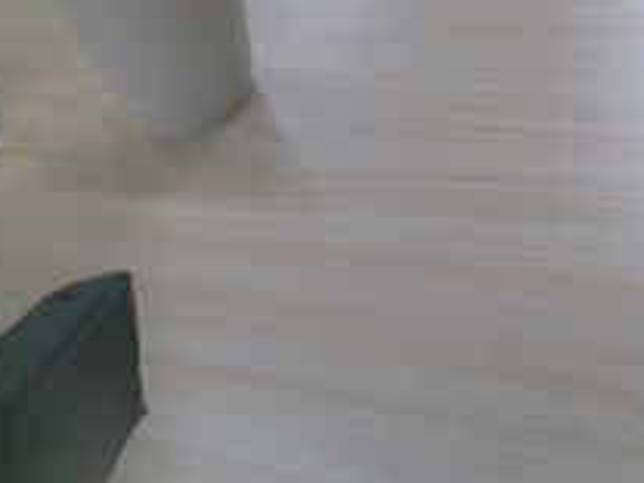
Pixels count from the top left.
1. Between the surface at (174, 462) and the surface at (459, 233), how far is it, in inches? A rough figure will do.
5 inches
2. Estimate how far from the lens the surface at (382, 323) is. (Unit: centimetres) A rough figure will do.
21 centimetres
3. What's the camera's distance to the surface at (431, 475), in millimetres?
170 millimetres
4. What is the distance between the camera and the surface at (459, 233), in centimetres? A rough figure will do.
23 centimetres
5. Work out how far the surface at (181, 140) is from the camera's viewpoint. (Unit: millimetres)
292 millimetres
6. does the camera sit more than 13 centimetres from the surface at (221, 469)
yes
